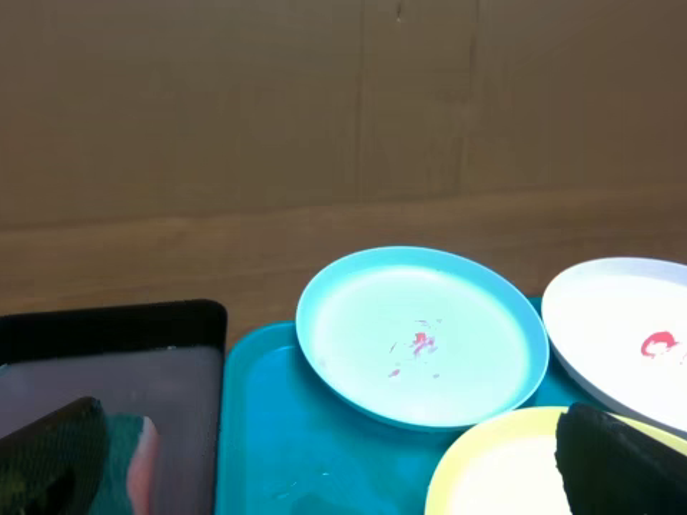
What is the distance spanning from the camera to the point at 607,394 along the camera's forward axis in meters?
0.299

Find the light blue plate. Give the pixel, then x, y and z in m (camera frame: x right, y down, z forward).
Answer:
(422, 336), at (0.061, 0.061, 0.361)

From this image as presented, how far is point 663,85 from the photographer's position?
25.36 inches

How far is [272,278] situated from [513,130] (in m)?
0.396

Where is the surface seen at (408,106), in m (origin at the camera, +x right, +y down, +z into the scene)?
(0.083, -0.193, 0.596)

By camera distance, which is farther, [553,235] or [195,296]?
[553,235]

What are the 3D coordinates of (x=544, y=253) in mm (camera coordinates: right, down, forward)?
(220, -4, 512)

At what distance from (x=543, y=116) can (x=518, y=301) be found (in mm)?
369

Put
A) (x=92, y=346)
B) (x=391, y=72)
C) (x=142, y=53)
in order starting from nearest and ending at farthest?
(x=92, y=346) < (x=142, y=53) < (x=391, y=72)

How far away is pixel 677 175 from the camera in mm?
714

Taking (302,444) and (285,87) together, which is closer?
(302,444)

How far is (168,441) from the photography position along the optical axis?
288 mm

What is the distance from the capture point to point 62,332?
1.134 feet

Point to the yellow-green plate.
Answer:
(503, 465)

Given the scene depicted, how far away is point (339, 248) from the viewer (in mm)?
521

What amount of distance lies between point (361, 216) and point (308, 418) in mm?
332

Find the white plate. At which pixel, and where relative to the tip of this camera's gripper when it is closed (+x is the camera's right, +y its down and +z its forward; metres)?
(669,351), offset (0.247, 0.036, 0.255)

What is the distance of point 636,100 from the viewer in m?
0.648

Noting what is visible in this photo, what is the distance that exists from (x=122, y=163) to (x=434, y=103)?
1.303 ft

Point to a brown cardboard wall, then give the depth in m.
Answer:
(161, 99), 0.536 m

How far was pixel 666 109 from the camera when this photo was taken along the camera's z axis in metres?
0.662
